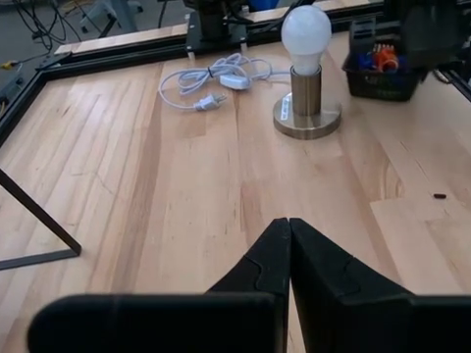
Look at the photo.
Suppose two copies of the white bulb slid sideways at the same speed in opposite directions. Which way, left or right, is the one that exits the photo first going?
right
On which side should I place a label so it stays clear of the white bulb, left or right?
left
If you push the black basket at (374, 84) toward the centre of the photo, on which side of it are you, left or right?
right
